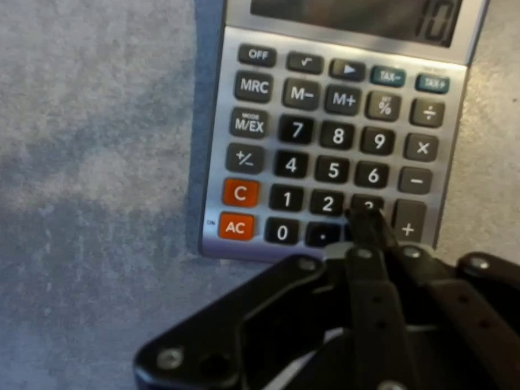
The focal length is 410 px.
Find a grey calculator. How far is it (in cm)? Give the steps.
Location: (323, 155)
Endpoints: (214, 106), (456, 135)
Apparent size = √((456 − 214)² + (135 − 106)²) = 244 px
Actual size ≈ 10.2 cm
Depth = focal length × actual size ÷ apparent size = 410 × 10.2 ÷ 244 = 17.1 cm
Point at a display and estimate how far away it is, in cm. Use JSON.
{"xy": [353, 10], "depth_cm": 16.2}
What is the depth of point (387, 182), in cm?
17.4
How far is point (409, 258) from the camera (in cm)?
12.4
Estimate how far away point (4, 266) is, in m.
0.171
